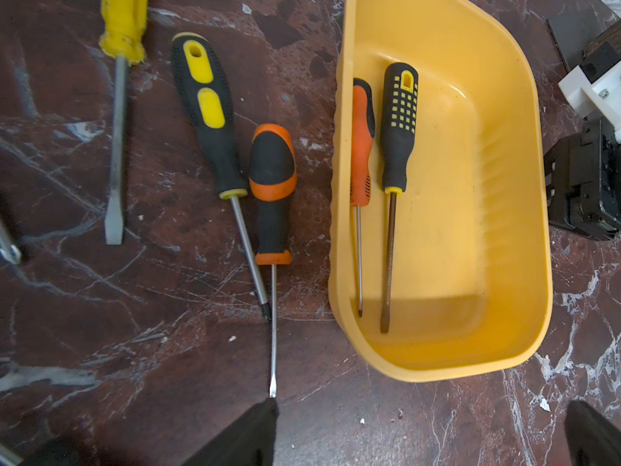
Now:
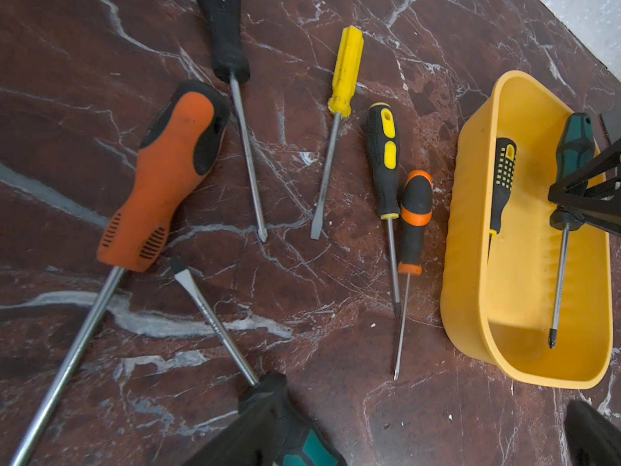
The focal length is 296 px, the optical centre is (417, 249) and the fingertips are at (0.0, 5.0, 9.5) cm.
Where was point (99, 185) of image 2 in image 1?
out of view
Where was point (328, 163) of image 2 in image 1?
[117, 134]
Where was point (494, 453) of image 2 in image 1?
[427, 445]
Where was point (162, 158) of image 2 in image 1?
out of view
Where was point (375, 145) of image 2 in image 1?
[184, 96]
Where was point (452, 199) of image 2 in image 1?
[333, 156]
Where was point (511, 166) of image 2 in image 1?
[410, 100]
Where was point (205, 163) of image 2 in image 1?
out of view
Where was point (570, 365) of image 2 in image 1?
[504, 337]
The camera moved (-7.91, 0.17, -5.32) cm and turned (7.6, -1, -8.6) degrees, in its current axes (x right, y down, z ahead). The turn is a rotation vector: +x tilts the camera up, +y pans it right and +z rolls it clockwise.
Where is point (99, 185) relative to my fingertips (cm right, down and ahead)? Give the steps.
In image 1: out of view, so can't triangulate
Depth by eye: about 15.3 cm
Right of the camera: about -16.5 cm
Down from the camera: about -3.1 cm
Offset = (right, down, depth) - fingertips = (-16.5, -3.1, 15.3) - (0.0, 5.0, 9.5) = (-16.5, -8.1, 5.8) cm
Between the fingers? no
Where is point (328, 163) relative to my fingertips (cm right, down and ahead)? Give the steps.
In image 1: (117, 134)
Lens distortion: small
With the camera's turn undone = (117, 134) rotated by (-7.6, 1, 8.6) degrees = (158, 139)
Shift in x = 158 - 328 = -170 px
Pixels from centre = 158 - 417 = -259 px
Depth = (focal length * move right - pixels from centre * move ahead) / shift = (296 * (-7.91) - (-259) * (-5.32)) / (-170) = (-2341.36 - 1377.88) / (-170) = -3719.24 / (-170) = 21.9 cm
Right of the camera: about -6.6 cm
Down from the camera: about -6.0 cm
Offset = (right, down, depth) - fingertips = (-6.6, -6.0, 21.9) - (0.0, 5.0, 9.5) = (-6.6, -11.0, 12.4) cm
Between the fingers? no
